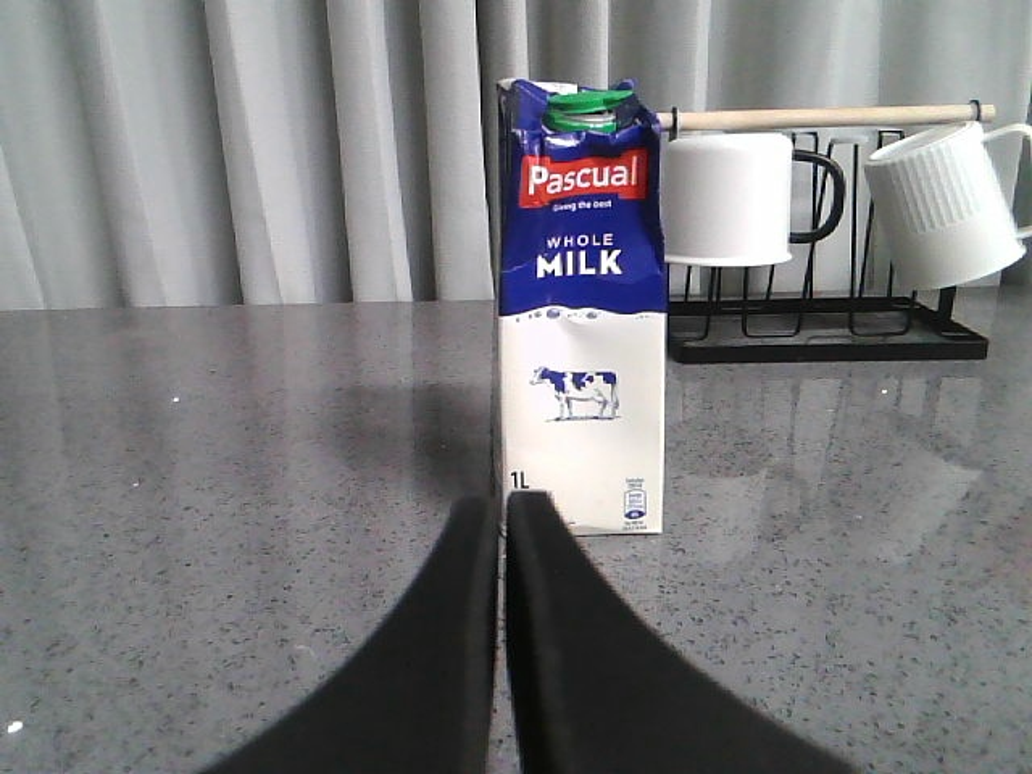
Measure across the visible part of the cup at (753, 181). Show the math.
Physical size ≈ 8.7 cm
Opposite edges: (753, 134), (753, 265)
Size in pixels = 265 − 134 = 131 px
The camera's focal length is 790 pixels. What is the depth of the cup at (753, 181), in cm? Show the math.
Distance = focal length × physical size ÷ size in pixels = 790 × 8.7 ÷ 131 = 52.5 cm
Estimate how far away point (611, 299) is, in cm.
33.2
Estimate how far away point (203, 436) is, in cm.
48.2
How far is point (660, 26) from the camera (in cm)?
71.9
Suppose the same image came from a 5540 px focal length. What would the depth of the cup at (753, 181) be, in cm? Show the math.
Distance = focal length × physical size ÷ size in pixels = 5540 × 8.7 ÷ 131 = 367.9 cm
